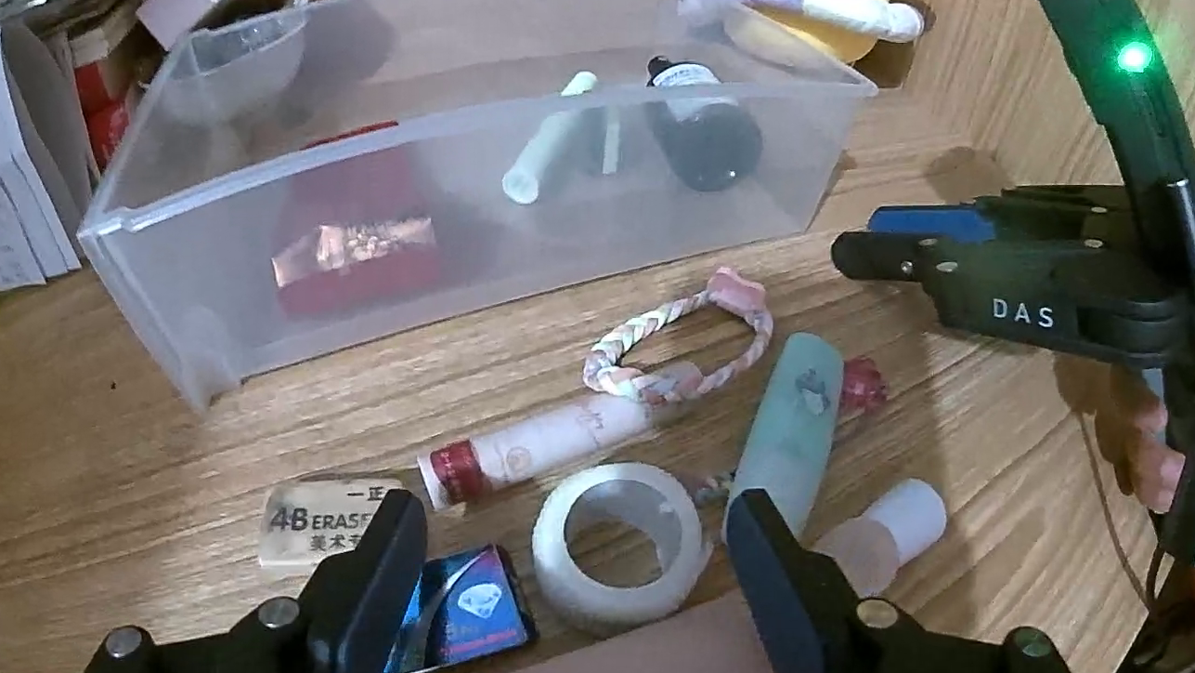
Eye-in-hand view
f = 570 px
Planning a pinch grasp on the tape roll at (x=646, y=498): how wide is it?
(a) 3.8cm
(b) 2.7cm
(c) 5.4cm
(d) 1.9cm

a

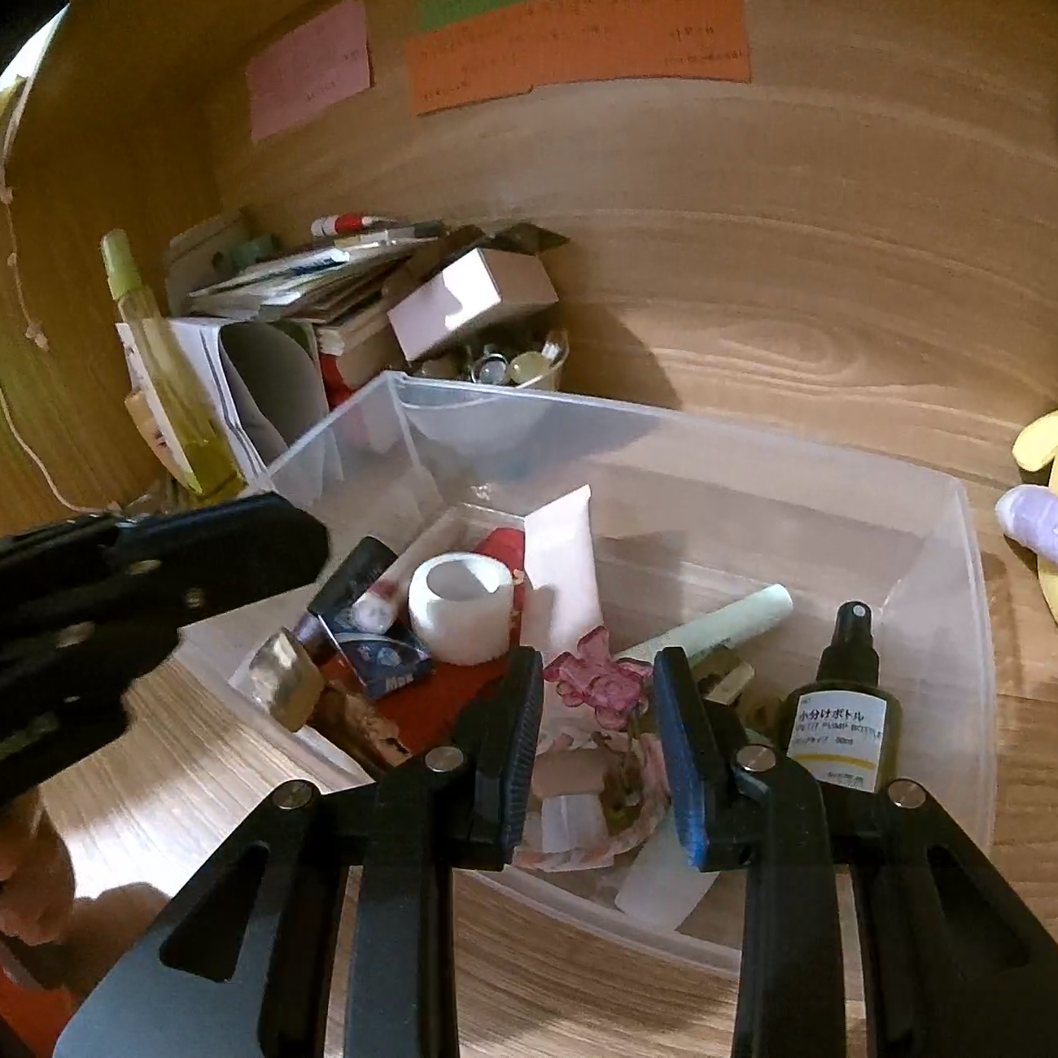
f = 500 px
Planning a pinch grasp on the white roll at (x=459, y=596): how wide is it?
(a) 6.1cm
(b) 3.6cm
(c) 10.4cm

b

